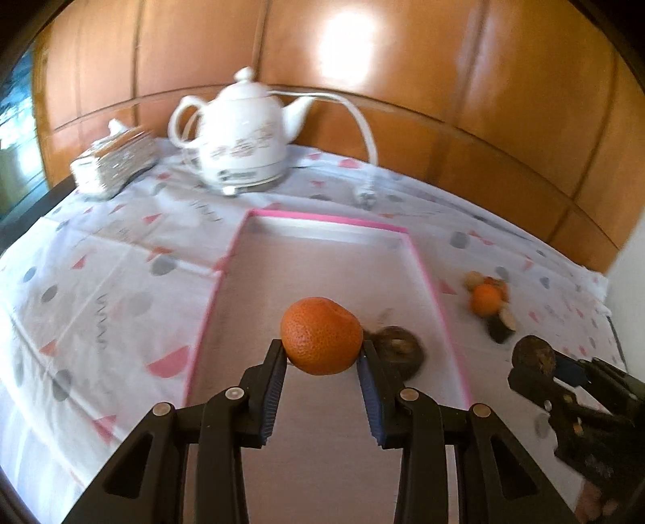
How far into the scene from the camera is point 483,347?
0.214 m

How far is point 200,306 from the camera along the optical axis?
199 millimetres

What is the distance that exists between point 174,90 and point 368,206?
1.742 ft

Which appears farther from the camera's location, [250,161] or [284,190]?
[284,190]

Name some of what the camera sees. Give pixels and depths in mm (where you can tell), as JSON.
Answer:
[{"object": "orange", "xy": [321, 335], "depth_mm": 101}, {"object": "white kettle", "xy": [242, 137], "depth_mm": 286}, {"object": "pink-rimmed tray", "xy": [429, 278]}, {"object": "patterned box", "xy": [115, 159]}]

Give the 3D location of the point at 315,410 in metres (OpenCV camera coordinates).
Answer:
(-0.003, 0.088, 0.152)

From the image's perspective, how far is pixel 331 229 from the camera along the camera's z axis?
0.909 ft

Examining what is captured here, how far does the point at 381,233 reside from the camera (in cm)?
28.1

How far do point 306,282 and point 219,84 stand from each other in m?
0.480

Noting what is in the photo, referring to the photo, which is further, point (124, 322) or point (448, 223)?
point (448, 223)

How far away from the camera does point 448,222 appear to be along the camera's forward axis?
383 millimetres

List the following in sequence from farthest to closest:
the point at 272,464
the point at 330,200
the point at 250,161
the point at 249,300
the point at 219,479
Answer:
the point at 330,200, the point at 250,161, the point at 249,300, the point at 272,464, the point at 219,479

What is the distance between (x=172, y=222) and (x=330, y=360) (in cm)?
28.5

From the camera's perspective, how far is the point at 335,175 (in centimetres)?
42.7

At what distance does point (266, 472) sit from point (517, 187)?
2.040 feet

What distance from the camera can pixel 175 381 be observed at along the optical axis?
14.8 cm

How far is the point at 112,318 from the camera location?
0.170 meters

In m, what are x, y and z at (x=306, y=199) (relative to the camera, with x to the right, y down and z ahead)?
(-0.019, -0.111, 0.327)
